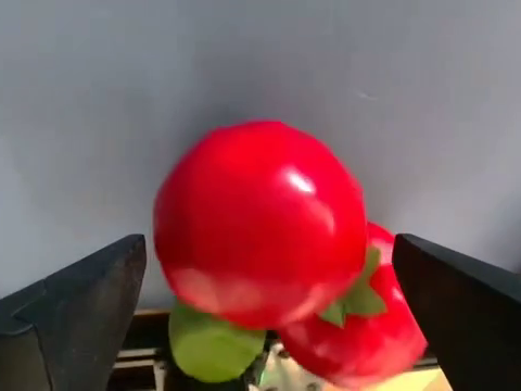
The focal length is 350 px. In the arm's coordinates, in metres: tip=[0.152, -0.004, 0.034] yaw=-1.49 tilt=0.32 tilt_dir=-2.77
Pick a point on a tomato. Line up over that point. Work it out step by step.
Tomato: at (263, 222)
Going straight down, the gripper lands at: (280, 256)
Offset right in the picture ≈ -0.006 m
Offset up in the picture ≈ 0.014 m
Picture right, in the arm's axes = (cos(yaw), sin(yaw)) = (cos(-1.49), sin(-1.49)) = (0.081, -0.997)
Picture up, in the arm's axes = (-sin(yaw), cos(yaw)) = (0.997, 0.081)
Move = offset right · picture right + offset up · picture up = -0.006 · (0.081, -0.997) + 0.014 · (0.997, 0.081) = (0.013, 0.007) m
New position = tip + move = (0.152, -0.004) + (0.013, 0.007) = (0.165, 0.003) m
Distance to move = √(0.013² + 0.007²) = 0.015 m
Lined up before the move (within 0.02 m)? 0.015 < 0.02, so yes
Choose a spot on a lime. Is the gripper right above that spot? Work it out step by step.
Lime: at (208, 347)
Going straight down, the gripper lands at: (280, 256)
Offset right in the picture ≈ -0.026 m
Offset up in the picture ≈ -0.076 m
Picture right, in the arm's axes = (cos(yaw), sin(yaw)) = (cos(-1.49), sin(-1.49)) = (0.081, -0.997)
Picture up, in the arm's axes = (-sin(yaw), cos(yaw)) = (0.997, 0.081)
Move = offset right · picture right + offset up · picture up = -0.026 · (0.081, -0.997) + (-0.076) · (0.997, 0.081) = (-0.078, 0.020) m
New position = tip + move = (0.152, -0.004) + (-0.078, 0.020) = (0.074, 0.016) m
Distance to move = √((-0.078)² + 0.020²) = 0.081 m
Lined up (within 0.02 m)? 0.081 ≥ 0.02, so no
